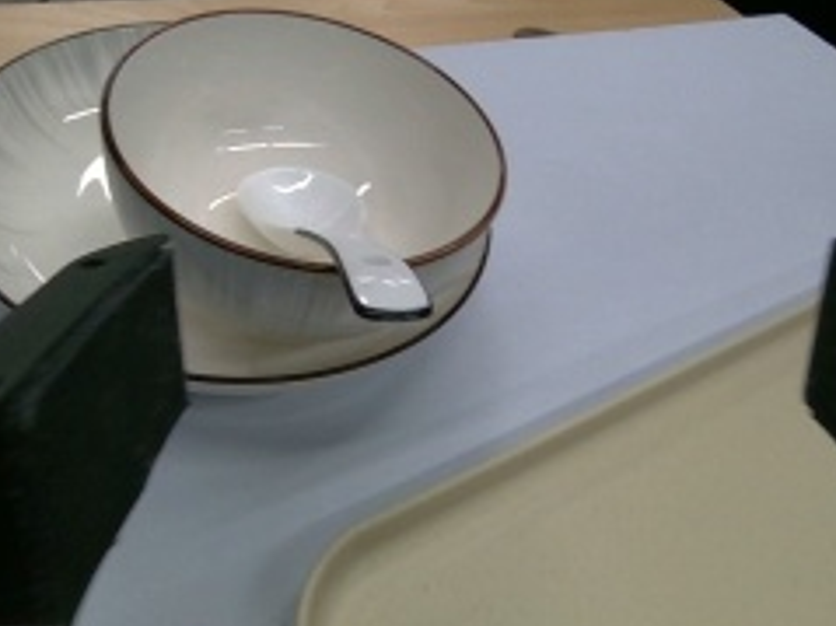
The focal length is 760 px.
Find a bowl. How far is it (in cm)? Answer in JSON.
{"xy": [253, 92], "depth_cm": 25.3}
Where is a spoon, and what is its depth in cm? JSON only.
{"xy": [299, 201], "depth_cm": 25.2}
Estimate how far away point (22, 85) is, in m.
0.265
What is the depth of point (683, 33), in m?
0.531
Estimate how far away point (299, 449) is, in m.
0.226
